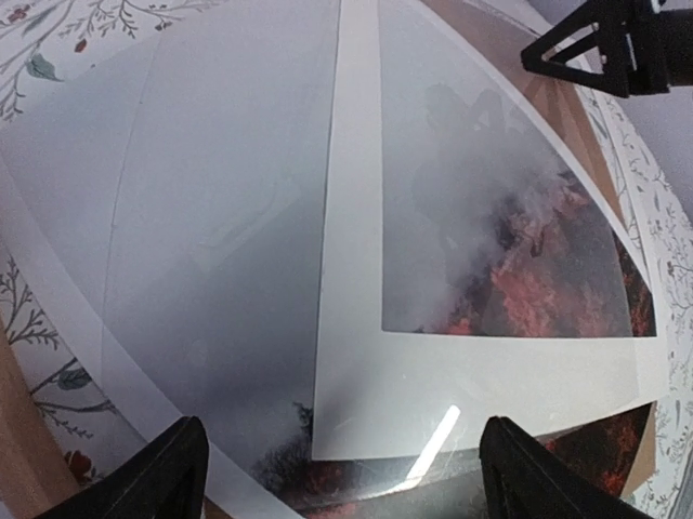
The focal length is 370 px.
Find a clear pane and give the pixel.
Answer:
(217,215)

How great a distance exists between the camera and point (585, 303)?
0.191 m

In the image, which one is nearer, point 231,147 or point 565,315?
point 231,147

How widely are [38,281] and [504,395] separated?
0.658ft

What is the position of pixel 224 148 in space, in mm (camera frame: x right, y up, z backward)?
(-49, 44, -145)

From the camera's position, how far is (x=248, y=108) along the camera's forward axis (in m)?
0.155

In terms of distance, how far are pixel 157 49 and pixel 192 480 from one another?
0.606ft

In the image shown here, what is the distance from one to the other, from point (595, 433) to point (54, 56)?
363mm

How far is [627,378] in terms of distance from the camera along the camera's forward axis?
0.190 m

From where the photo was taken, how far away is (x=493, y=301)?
0.541 ft

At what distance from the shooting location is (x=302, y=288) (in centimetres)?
13.8

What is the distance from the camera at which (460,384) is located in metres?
0.146

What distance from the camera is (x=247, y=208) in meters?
0.140

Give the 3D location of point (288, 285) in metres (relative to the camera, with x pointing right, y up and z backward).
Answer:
(-0.020, -0.012, -0.136)

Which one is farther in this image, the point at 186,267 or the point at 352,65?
the point at 352,65

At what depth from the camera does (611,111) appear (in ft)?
1.010

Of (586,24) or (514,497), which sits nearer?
(514,497)

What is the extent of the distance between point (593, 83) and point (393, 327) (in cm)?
19.6
